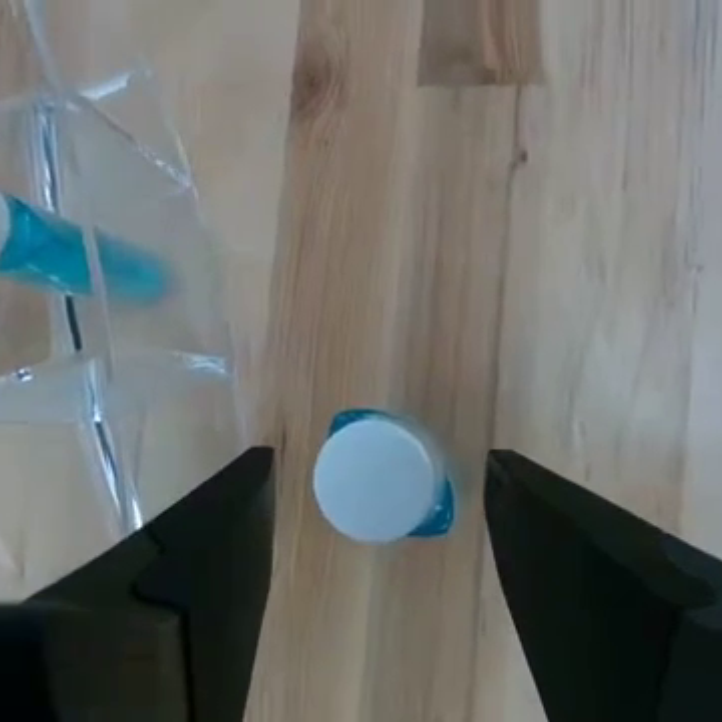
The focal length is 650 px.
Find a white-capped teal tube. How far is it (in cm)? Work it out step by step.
Position in the image: (378, 482)
Opposite edges: (385, 412), (385, 542)
Apparent size = 542 - 412 = 130 px
True size ~ 2.3 cm
Distance from the camera = focal length * true size / apparent size = 650 * 2.3 / 130 = 11.5 cm
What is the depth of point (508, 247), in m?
0.20
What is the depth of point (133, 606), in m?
0.06
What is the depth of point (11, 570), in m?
0.24
